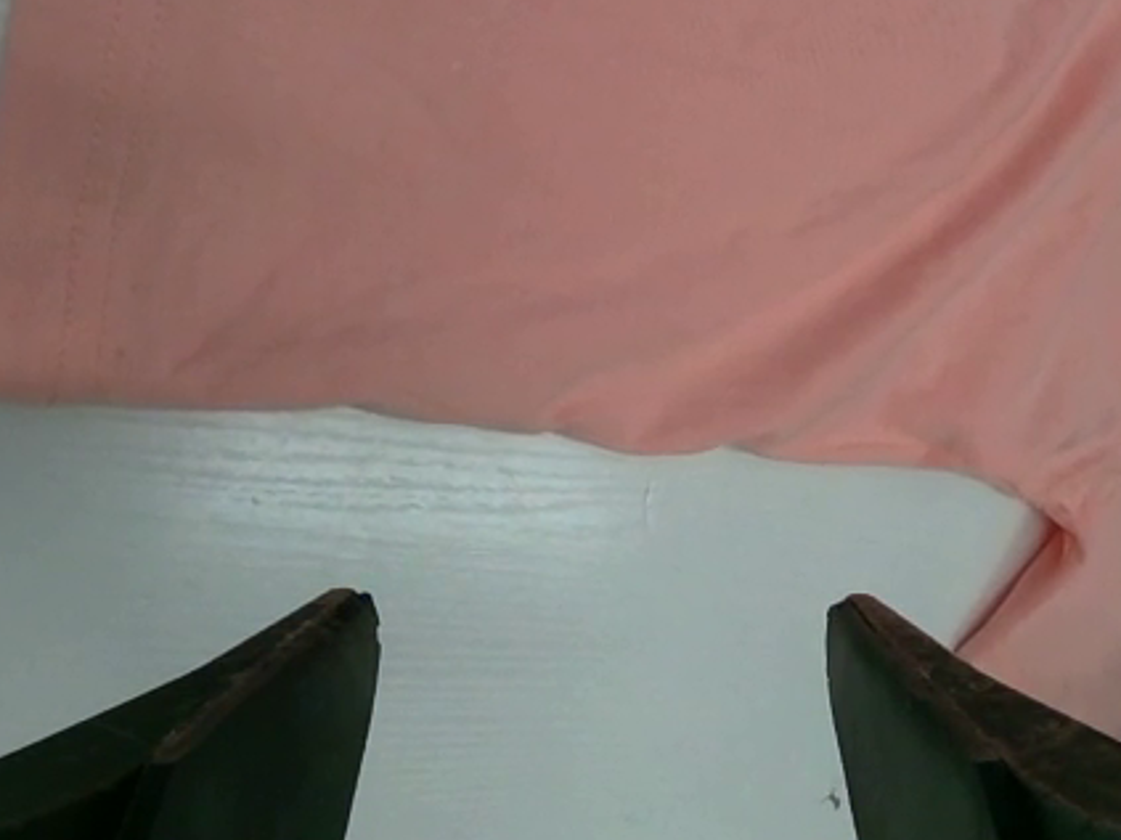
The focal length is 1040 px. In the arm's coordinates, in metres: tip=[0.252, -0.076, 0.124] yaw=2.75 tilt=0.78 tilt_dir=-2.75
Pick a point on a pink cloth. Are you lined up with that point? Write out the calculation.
Pink cloth: pixel (958, 149)
Where the gripper would land if lowered vertically: (337, 408)
Gap right in the picture ~ 0.202 m
Gap up in the picture ~ 0.047 m
Picture right, in the arm's axes = (cos(yaw), sin(yaw)) = (cos(2.75), sin(2.75)) = (-0.924, 0.382)
Picture up, in the arm's axes = (-sin(yaw), cos(yaw)) = (-0.382, -0.924)
Move = gap right * picture right + gap up * picture up = 0.202 * (-0.924, 0.382) + 0.047 * (-0.382, -0.924) = (-0.205, 0.034) m
New position = tip + move = (0.252, -0.076) + (-0.205, 0.034) = (0.047, -0.042) m
Length of the move = sqrt((-0.205)**2 + 0.034**2) = 0.208 m
Lined up (within 0.02 m)? 0.208 >= 0.02, so no
